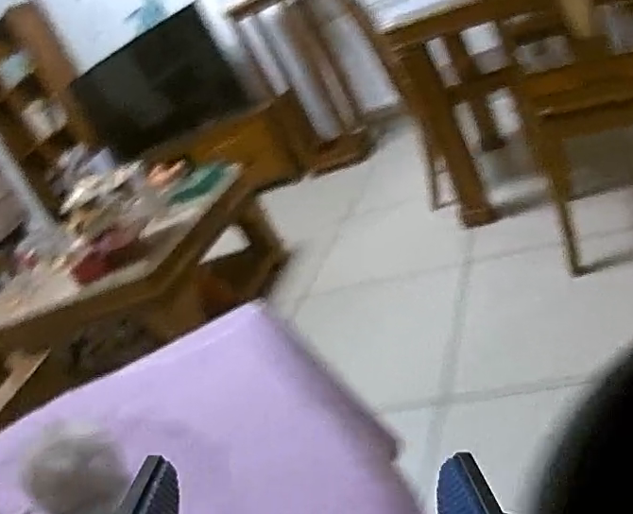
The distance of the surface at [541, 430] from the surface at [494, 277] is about 0.7 metres.
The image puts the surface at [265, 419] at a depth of 0.3 metres.
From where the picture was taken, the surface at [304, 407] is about 0.3 metres away.
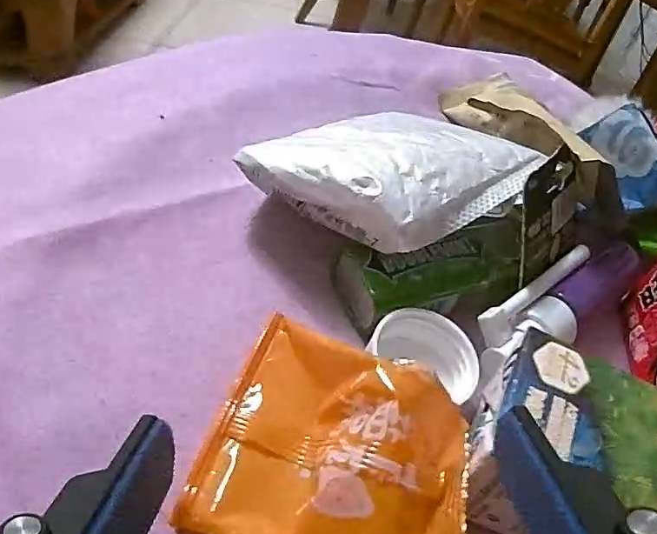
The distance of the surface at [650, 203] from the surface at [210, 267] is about 0.2 metres.
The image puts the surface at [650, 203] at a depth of 0.2 metres.
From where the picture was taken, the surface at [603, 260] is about 0.2 metres away.
